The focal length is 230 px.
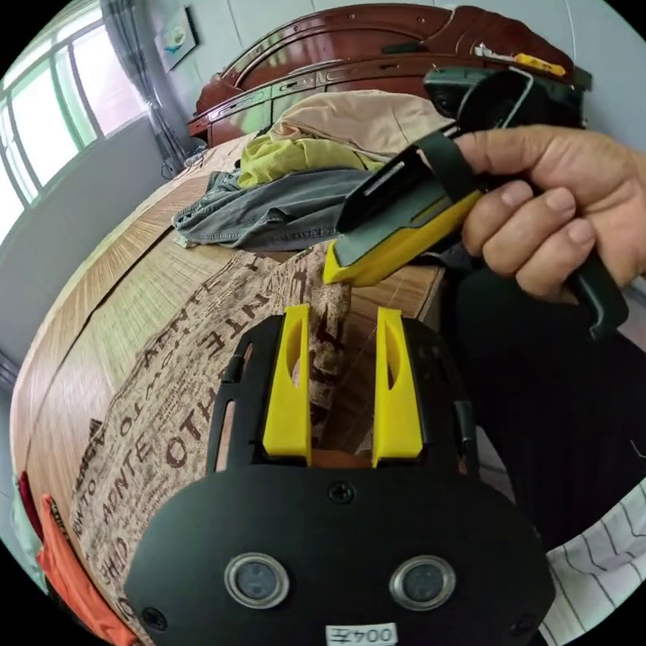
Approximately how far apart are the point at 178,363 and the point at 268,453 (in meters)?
0.33

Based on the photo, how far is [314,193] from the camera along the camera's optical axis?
379mm

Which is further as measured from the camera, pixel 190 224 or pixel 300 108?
pixel 190 224

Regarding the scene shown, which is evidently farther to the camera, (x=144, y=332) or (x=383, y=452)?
(x=144, y=332)

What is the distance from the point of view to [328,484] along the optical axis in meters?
0.05

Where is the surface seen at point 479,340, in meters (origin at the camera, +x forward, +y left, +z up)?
(0.268, -0.211, -0.026)

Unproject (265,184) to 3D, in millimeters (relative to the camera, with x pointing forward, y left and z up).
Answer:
(410, 120, 278)

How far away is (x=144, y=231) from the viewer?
83.4 cm

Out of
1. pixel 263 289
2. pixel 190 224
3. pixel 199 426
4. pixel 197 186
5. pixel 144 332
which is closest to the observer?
pixel 199 426

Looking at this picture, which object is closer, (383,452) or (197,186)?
(383,452)

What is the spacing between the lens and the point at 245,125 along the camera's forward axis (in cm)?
120.4

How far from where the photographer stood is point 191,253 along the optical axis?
57.4 cm

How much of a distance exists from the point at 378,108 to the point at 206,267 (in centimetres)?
55.1

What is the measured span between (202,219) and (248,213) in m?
0.17

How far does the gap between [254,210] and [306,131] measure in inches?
8.74

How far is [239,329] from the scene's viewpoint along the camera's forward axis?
33.1 cm

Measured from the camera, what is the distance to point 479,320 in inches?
10.74

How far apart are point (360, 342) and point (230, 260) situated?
1.023 ft

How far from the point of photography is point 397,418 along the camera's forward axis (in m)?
0.07

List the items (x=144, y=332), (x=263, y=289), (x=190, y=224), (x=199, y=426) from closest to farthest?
(x=199, y=426)
(x=263, y=289)
(x=144, y=332)
(x=190, y=224)

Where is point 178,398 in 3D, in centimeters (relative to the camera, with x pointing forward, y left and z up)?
(28.6, 20.7, -10.9)

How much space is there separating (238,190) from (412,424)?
58.0cm

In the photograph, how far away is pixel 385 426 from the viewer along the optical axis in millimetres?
68
